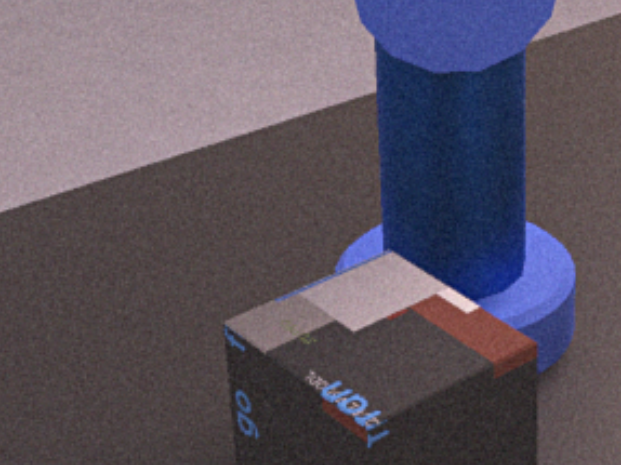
the spot at pixel (x=544, y=405)-to-spot at pixel (x=591, y=3) depth gap: 2123 mm.
the spot at pixel (x=500, y=379)-to-spot at pixel (x=258, y=228) depth gap: 318 mm.
the spot at pixel (x=446, y=370)-to-spot at pixel (x=347, y=145) depth gap: 393 mm.
